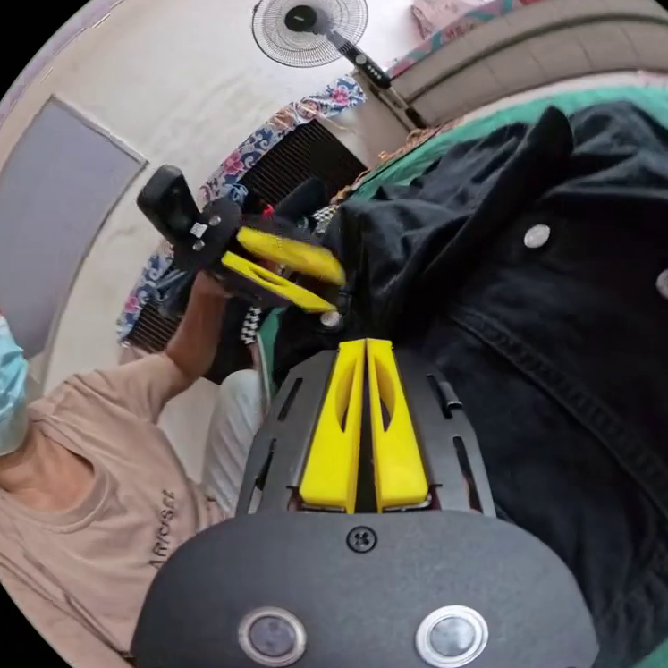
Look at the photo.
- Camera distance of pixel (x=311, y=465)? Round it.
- 7 centimetres
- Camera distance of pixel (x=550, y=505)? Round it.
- 6 centimetres
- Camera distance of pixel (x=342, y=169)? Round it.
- 99 centimetres
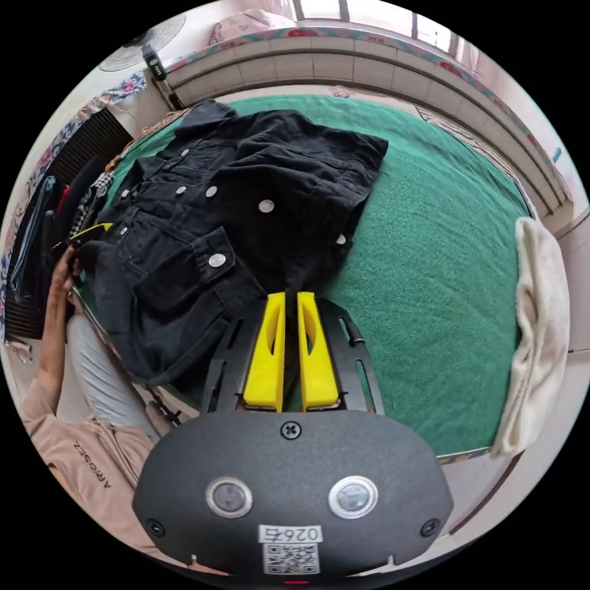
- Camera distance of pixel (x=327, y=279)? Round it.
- 16 centimetres
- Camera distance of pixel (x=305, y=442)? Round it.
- 4 centimetres
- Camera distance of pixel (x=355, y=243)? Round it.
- 16 centimetres
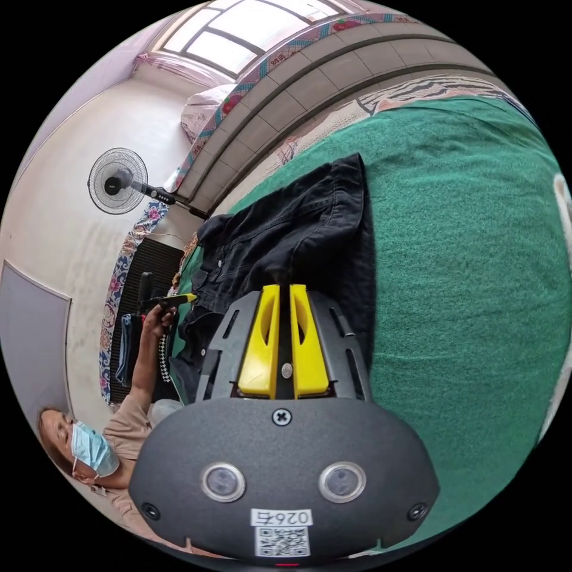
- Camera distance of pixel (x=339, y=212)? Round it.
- 18 centimetres
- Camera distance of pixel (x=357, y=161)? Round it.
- 17 centimetres
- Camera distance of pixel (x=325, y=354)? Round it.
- 7 centimetres
